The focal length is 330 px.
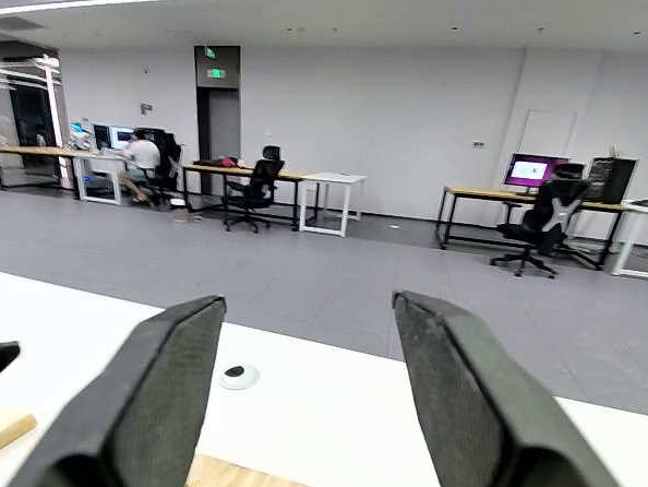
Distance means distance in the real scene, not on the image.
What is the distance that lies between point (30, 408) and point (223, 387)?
200 millimetres

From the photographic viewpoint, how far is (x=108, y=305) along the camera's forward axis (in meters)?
0.537

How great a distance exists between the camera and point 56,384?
36.8cm

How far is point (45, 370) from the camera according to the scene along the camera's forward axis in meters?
0.390

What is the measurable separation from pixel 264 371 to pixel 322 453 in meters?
0.131

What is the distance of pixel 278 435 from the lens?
326 mm

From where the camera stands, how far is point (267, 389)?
0.383 m

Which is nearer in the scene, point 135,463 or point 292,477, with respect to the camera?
point 135,463

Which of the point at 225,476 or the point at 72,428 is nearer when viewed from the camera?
the point at 72,428

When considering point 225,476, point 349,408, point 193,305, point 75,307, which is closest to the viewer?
point 193,305

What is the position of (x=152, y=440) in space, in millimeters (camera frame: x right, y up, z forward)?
(-32, -36, 58)

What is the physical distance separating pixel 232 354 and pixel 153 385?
409 mm

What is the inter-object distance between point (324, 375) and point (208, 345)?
35.3 cm

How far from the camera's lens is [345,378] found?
409 millimetres

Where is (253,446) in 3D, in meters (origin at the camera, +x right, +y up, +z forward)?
(-0.069, -0.199, 0.311)

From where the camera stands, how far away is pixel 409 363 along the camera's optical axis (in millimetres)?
88

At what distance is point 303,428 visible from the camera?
336 millimetres

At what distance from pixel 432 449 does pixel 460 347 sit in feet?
0.092

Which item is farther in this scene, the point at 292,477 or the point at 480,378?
the point at 292,477

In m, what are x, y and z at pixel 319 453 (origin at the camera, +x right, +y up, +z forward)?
(-0.005, -0.206, 0.311)

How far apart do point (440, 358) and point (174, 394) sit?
5.7 cm

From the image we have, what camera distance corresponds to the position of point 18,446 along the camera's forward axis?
0.291 meters

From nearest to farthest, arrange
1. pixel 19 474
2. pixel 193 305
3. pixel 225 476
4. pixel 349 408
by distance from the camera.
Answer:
pixel 19 474 → pixel 193 305 → pixel 225 476 → pixel 349 408
